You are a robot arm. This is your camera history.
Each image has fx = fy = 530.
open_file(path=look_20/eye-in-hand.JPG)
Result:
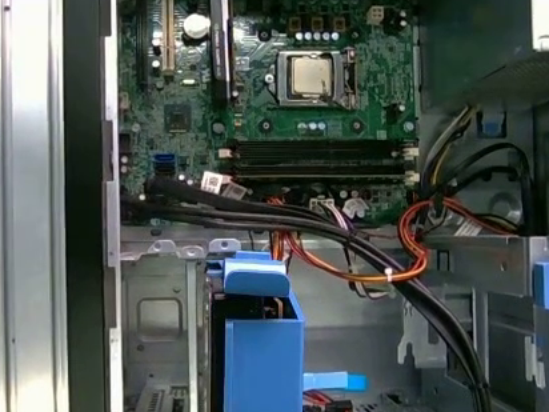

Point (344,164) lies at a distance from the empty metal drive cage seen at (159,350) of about 21.4 cm.
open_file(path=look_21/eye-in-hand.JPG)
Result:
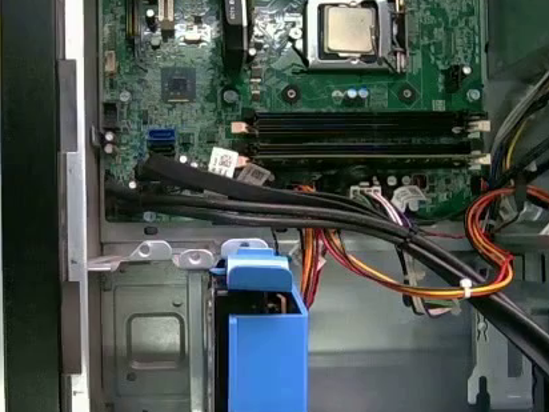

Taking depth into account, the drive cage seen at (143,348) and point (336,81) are 21.2 cm apart.
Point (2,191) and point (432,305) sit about 24.8 cm from each other.
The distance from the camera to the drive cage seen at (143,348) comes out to 33.2 cm.
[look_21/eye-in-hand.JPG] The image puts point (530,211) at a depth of 32.4 cm.
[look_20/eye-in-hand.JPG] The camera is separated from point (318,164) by 42.9 cm.
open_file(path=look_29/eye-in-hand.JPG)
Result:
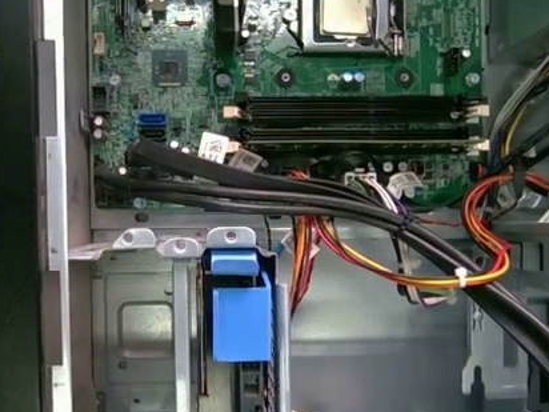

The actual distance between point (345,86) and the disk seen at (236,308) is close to 19.6 cm.
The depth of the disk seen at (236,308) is 18.4 cm.
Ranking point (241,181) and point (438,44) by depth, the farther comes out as point (438,44).
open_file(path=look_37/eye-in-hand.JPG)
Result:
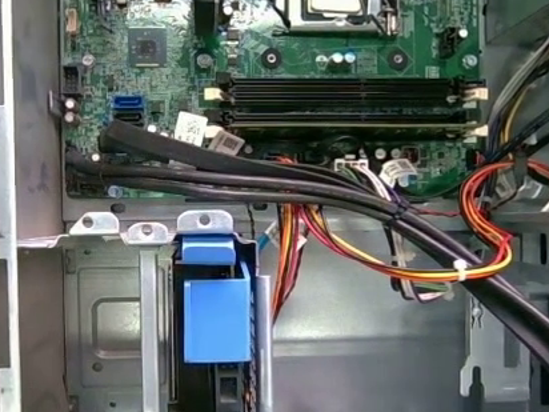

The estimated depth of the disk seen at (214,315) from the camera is 16.3 cm.
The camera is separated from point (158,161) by 24.0 cm.
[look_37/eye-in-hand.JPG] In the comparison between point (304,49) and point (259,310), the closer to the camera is point (259,310).
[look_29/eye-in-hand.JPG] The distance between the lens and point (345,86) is 33.7 cm.
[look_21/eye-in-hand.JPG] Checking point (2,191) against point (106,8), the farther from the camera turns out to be point (106,8).
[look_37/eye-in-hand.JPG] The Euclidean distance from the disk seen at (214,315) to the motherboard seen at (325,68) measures 19.9 cm.
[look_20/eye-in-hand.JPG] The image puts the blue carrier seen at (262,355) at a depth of 12.7 cm.
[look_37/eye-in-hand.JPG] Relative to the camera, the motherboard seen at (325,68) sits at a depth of 31.9 cm.
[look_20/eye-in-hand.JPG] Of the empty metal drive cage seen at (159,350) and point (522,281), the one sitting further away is the empty metal drive cage seen at (159,350).
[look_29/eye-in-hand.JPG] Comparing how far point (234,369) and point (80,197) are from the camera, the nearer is point (234,369).
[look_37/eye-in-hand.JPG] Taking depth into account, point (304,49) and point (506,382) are 21.3 cm apart.
